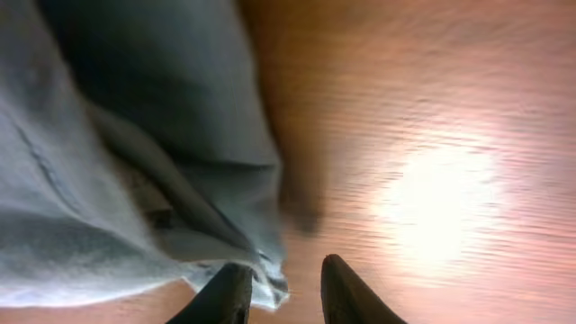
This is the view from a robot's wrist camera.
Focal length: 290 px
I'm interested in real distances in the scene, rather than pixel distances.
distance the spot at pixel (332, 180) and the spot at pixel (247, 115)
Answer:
about 3.2 cm
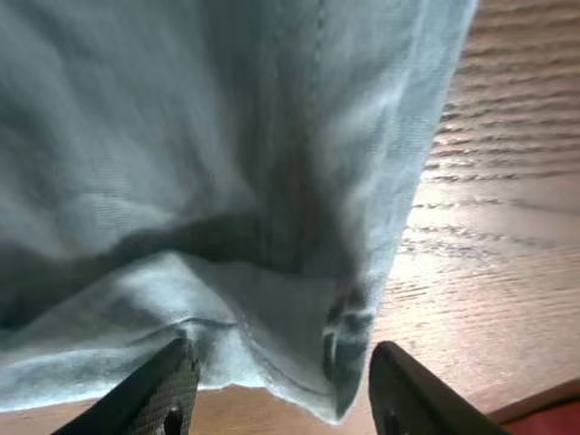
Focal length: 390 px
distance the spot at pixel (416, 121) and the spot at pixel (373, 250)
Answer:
about 3.0 cm
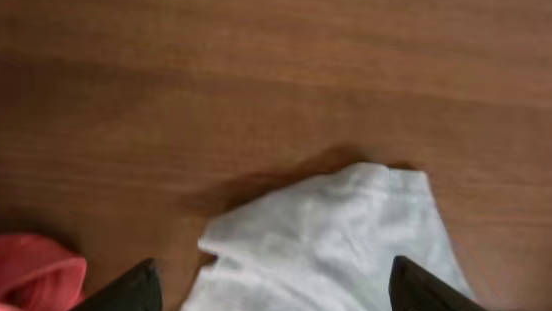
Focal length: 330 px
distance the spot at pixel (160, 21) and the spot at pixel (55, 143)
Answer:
about 10.7 cm
